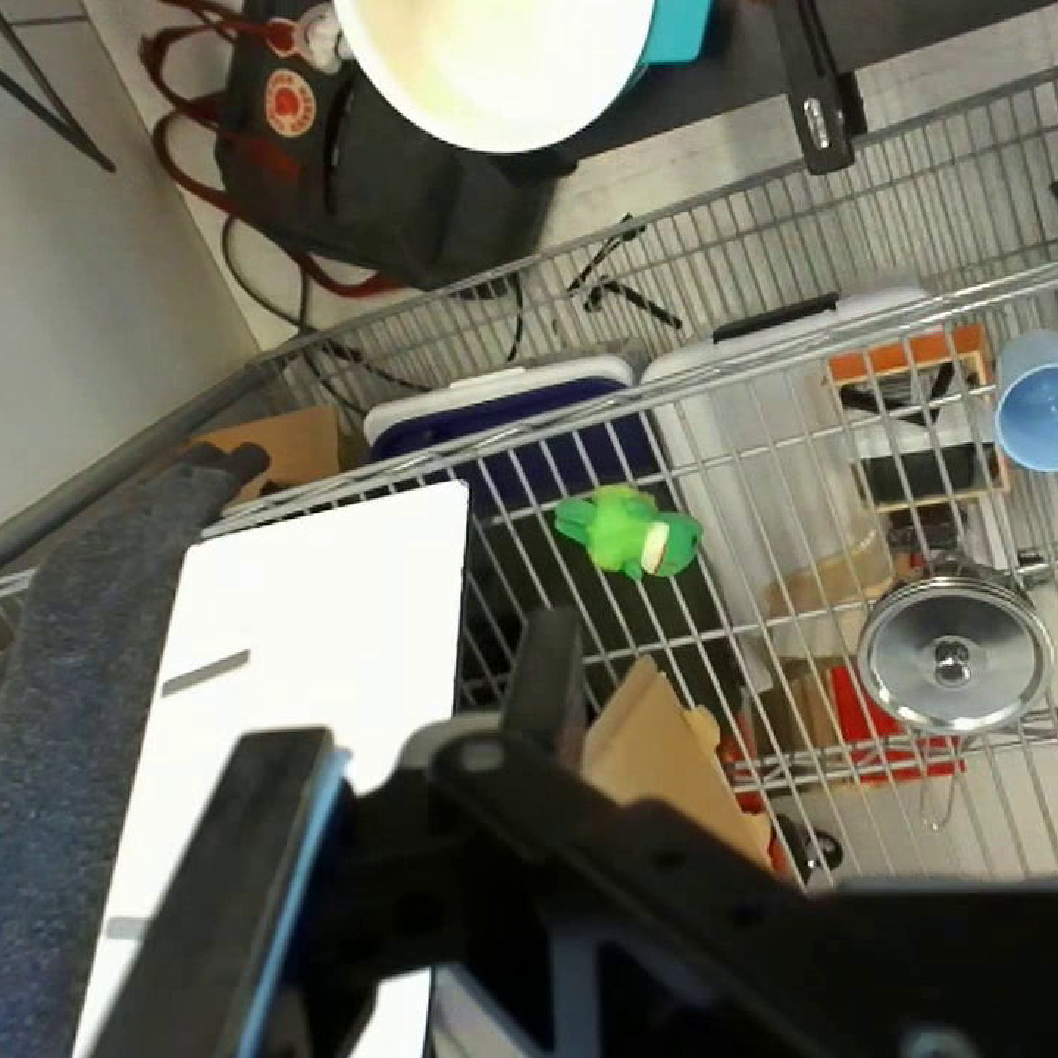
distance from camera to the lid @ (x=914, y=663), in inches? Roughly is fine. 23 inches
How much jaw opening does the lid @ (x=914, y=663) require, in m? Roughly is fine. 0.10 metres
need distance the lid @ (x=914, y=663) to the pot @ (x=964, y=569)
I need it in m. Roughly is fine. 0.06 metres
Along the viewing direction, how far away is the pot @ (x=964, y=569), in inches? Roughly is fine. 22 inches
